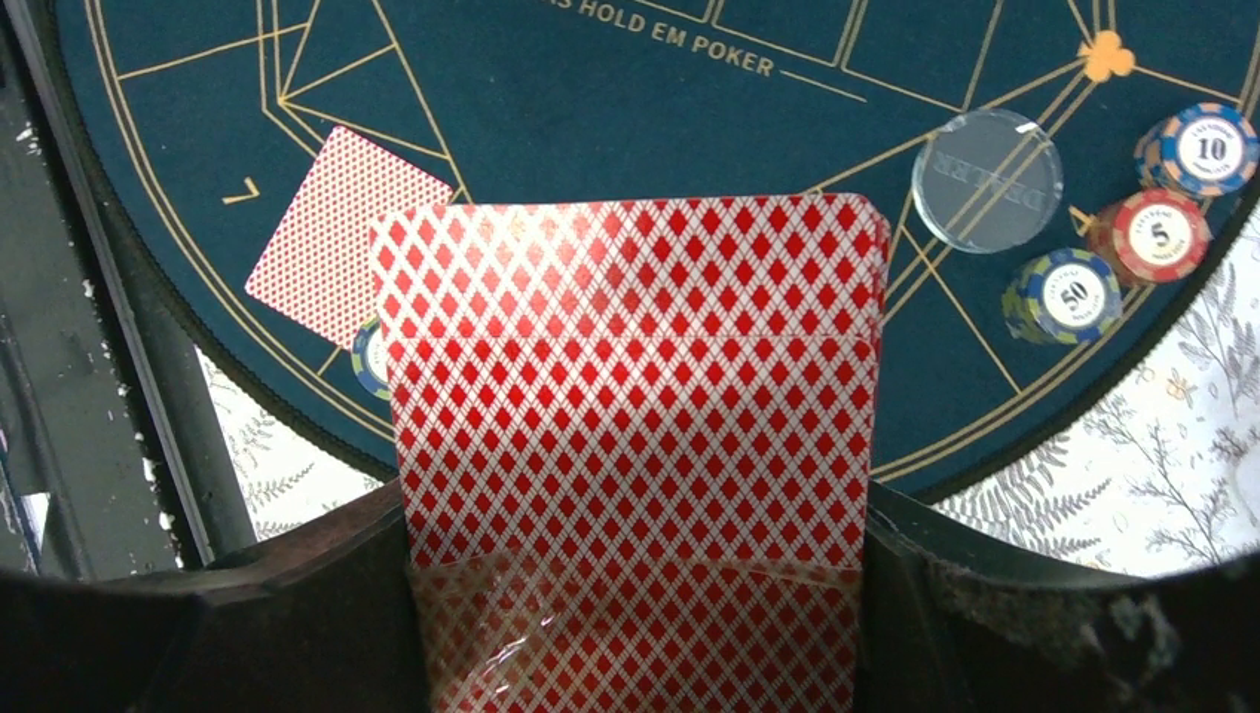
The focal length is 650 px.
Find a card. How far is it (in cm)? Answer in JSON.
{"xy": [308, 281], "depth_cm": 29.3}
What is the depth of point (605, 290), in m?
0.082
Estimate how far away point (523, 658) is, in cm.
9.2
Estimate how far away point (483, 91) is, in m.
0.295
